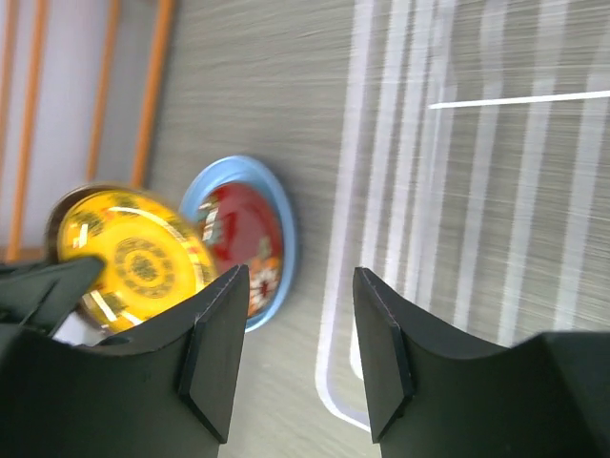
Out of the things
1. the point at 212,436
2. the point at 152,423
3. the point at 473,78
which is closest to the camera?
the point at 152,423

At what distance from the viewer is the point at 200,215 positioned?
0.47 meters

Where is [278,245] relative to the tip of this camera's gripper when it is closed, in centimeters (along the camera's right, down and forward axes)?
(-2.6, 0.0, 23.7)

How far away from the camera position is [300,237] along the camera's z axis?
39.6cm

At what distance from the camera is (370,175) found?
0.35 metres

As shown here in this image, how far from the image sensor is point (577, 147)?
0.25 m

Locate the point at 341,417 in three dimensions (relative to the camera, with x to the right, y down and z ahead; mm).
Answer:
(34, 184, 361)

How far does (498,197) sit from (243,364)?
33.4cm

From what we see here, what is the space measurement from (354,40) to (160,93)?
338 millimetres

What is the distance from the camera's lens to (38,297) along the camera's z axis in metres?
0.29

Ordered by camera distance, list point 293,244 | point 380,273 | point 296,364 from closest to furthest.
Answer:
point 380,273 → point 293,244 → point 296,364

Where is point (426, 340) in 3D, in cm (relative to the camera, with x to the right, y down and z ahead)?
(2.4, 2.2, 7.5)

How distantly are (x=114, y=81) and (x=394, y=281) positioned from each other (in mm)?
596

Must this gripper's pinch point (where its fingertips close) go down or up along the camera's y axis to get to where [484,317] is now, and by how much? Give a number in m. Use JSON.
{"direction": "down", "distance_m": 0.050}

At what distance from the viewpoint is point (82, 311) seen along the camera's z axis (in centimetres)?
30.4

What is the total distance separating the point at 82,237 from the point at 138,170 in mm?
310

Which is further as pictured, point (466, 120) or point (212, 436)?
point (466, 120)

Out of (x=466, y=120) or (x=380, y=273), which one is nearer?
(x=466, y=120)

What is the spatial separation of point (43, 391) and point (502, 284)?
0.29 m

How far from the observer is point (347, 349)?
0.36 m

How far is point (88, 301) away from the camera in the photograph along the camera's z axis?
0.30 m

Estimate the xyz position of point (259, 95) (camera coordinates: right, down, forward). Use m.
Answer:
(-0.055, -0.155, 0.436)

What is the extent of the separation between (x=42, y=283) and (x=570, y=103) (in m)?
0.41

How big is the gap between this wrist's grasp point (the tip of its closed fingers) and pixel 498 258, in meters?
0.20

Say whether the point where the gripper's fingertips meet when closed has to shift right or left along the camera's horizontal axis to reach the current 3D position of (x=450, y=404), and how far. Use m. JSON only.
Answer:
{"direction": "right", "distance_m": 0.024}

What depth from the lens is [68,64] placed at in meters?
0.60

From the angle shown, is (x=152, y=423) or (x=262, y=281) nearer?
(x=152, y=423)
